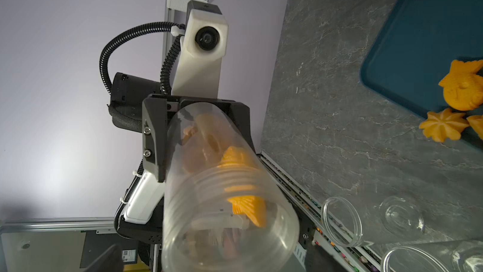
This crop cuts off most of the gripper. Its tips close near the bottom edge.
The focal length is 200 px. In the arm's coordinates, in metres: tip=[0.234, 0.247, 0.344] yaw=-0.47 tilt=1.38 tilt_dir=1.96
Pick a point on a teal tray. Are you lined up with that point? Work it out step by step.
Teal tray: pixel (410, 39)
Where the gripper would land if it went straight down: (215, 257)
Offset right in the image ≈ -0.084 m (as if seen from straight overhead; perspective puts the point's pixel right of the landing spot)
Offset up in the image ≈ 0.249 m
Image right, in the arm's axes = (cos(yaw), sin(yaw)) = (cos(-0.47), sin(-0.47)) = (0.892, -0.453)
Image up, in the arm's axes = (-sin(yaw), cos(yaw)) = (0.453, 0.892)
Move = offset right * image right + offset up * image up = -0.084 * (0.892, -0.453) + 0.249 * (0.453, 0.892) = (0.038, 0.260) m
Target = tip + move = (0.234, 0.247) + (0.038, 0.260) = (0.272, 0.507) m
Length of the move = sqrt(0.038^2 + 0.260^2) = 0.263 m
Lined up (within 0.02 m)? 0.263 >= 0.02, so no
